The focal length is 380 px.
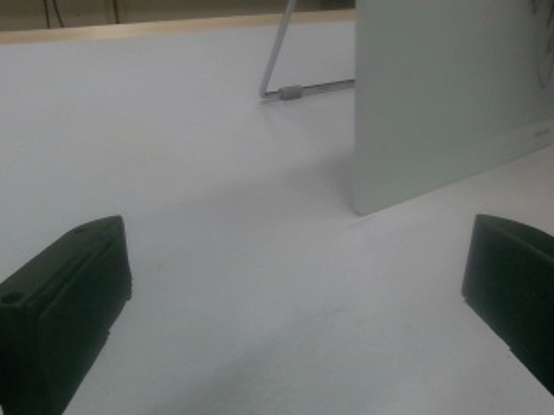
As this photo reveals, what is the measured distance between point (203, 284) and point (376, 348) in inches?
3.25

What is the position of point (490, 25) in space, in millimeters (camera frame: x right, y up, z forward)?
(127, 109, 228)

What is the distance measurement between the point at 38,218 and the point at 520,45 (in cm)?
31.1

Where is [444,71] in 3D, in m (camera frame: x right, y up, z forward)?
(0.096, 0.078, 0.220)

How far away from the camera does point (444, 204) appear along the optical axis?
0.244 metres

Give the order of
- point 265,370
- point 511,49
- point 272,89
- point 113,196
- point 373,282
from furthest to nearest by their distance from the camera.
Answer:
point 272,89, point 511,49, point 113,196, point 373,282, point 265,370

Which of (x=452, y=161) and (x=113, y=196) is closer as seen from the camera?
(x=113, y=196)

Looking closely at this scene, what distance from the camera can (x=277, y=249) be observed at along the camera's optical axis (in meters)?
0.199

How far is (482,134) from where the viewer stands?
261 mm

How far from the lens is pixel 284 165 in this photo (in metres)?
0.258

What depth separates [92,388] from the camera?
0.137 m

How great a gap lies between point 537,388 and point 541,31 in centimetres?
22.6

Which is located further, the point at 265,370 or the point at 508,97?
the point at 508,97

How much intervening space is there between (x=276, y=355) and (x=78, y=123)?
22.5 cm

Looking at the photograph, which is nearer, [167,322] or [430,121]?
[167,322]

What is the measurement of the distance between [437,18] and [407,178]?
0.294ft

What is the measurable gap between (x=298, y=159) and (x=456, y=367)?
0.515 ft

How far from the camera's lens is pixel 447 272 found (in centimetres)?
20.1

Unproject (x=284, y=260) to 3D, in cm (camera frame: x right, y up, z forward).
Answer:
(0.4, -2.7, 19.4)

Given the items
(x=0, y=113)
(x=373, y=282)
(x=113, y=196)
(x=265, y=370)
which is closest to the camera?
(x=265, y=370)

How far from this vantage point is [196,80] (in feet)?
1.141

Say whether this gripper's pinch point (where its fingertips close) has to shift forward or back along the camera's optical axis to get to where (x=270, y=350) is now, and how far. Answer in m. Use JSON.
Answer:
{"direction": "forward", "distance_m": 0.043}

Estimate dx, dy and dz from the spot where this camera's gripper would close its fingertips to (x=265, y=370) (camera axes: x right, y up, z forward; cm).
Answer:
(-0.9, -5.8, 3.6)

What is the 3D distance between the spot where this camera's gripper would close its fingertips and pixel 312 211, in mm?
113

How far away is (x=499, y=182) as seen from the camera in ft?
0.886

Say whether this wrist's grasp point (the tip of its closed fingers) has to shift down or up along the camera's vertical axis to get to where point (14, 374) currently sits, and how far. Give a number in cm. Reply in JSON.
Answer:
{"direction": "down", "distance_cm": 1.8}

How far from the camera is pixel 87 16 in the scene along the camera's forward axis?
1.254 meters
